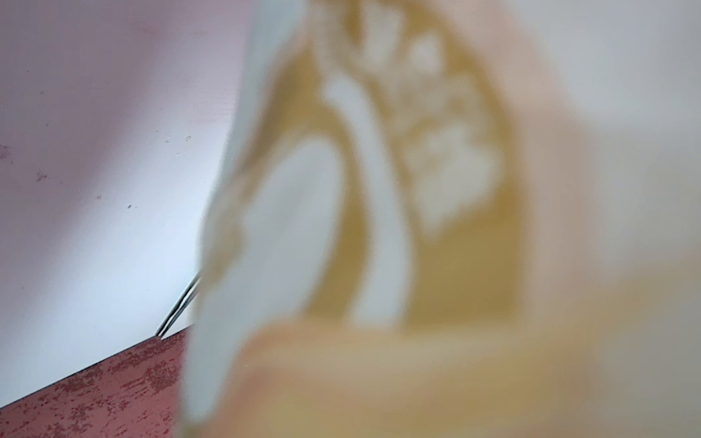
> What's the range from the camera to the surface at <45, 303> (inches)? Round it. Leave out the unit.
14
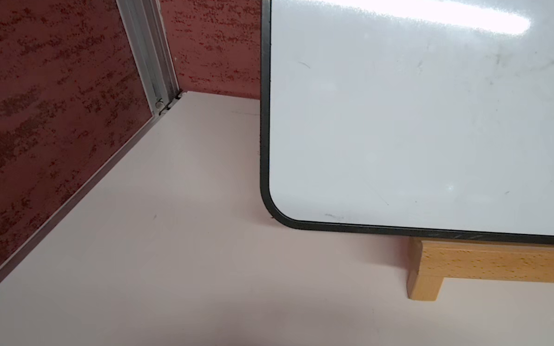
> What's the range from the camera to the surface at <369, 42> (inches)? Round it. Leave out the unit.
7
